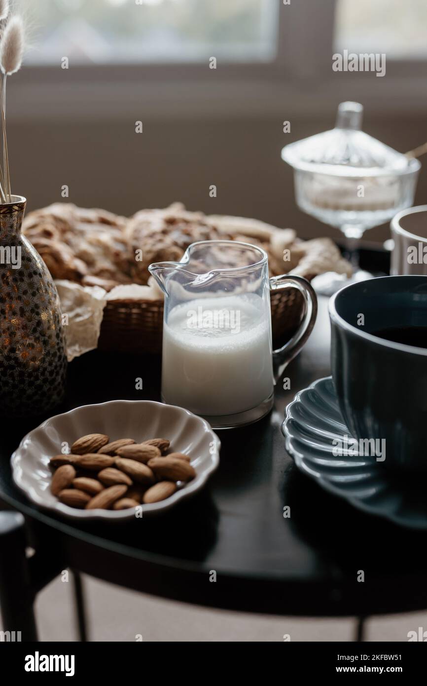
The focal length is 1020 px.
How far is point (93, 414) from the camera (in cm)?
60.0
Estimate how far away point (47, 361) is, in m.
0.621
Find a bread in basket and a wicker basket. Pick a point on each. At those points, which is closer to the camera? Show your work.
Bread in basket: at (160, 241), depth: about 78.6 cm
Wicker basket: at (149, 323), depth: about 69.2 cm
Compare the depths: 69.2 < 78.6
Closer: wicker basket
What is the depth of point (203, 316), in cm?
62.6
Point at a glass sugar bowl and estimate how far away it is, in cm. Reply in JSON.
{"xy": [350, 177], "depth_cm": 85.7}
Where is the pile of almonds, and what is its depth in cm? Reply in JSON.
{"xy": [117, 473], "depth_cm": 54.9}
